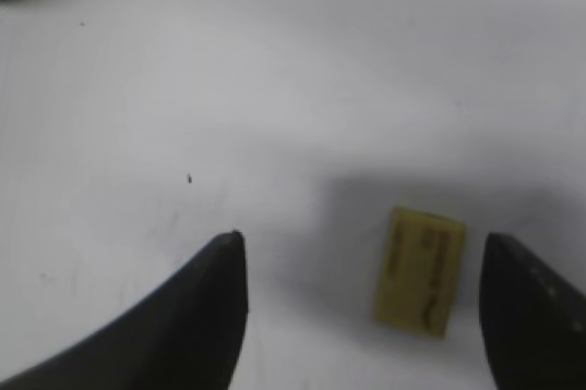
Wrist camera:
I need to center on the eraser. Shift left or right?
Right
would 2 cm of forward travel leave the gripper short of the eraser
Yes
